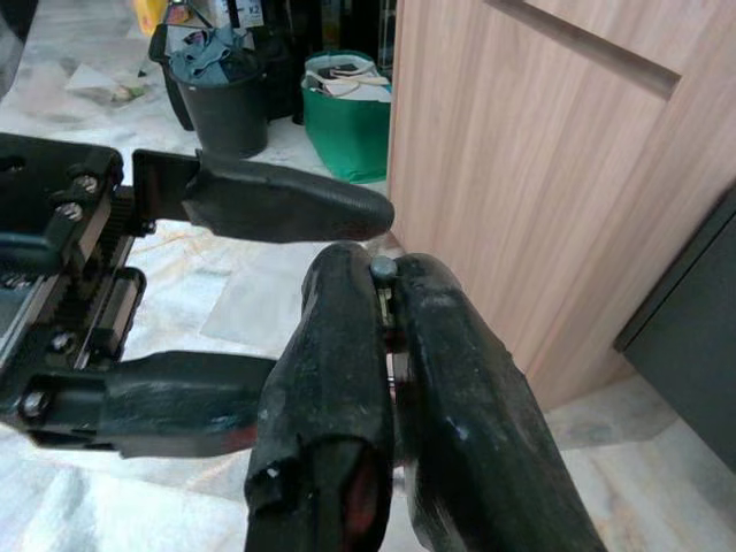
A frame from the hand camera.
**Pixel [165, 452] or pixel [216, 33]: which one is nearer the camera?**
pixel [165, 452]

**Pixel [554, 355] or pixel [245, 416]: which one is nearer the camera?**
pixel [245, 416]

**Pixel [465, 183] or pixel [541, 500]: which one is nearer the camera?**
pixel [541, 500]

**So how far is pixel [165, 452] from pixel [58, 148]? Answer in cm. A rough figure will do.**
9 cm

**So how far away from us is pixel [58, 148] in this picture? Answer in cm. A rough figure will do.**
13 cm

